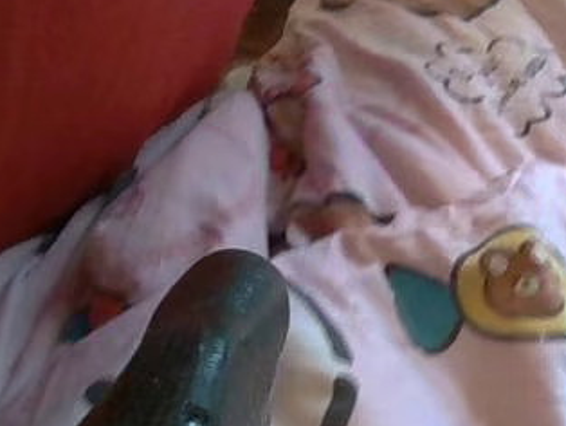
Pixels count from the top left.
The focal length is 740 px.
Q: For the log: distance between the surface at column 438, row 300 and the surface at column 292, row 403?
A. 18.0 inches
B. 4.7 inches
C. 9.2 inches
A: B
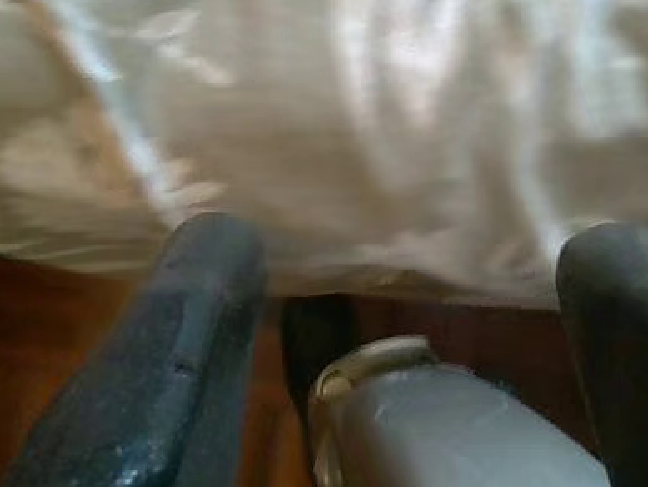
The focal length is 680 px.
Q: For the log: distance between the surface at column 402, row 142 and the surface at column 607, row 130?
A. 5.0 inches
B. 2.9 inches
A: B
